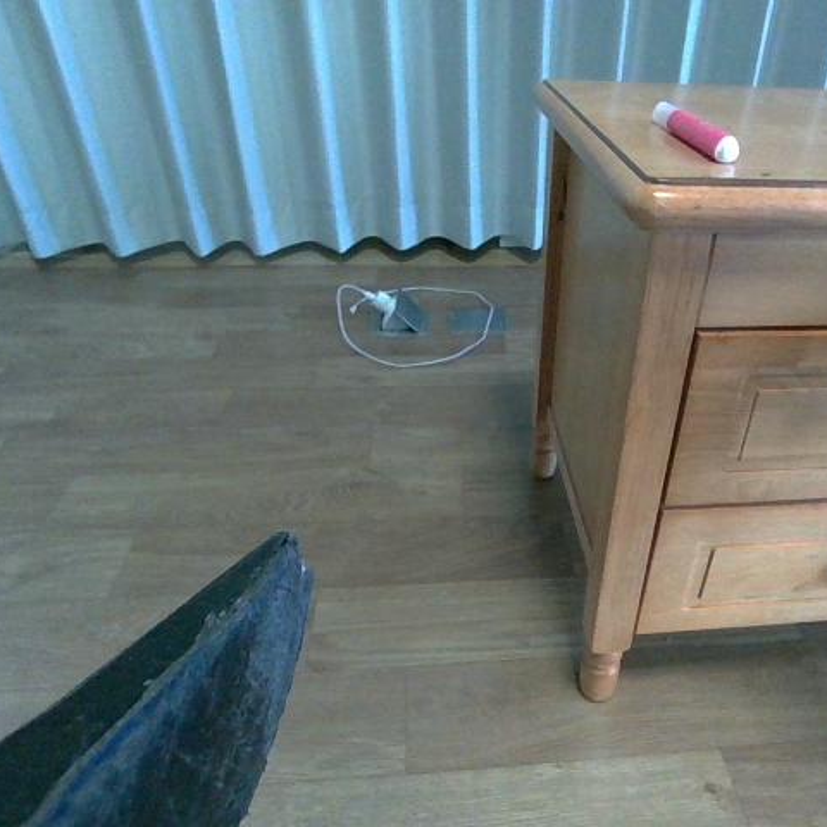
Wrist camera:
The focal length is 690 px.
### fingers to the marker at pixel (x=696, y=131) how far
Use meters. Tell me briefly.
From the end effector fingertips to the marker at pixel (x=696, y=131) it is 0.418 meters.

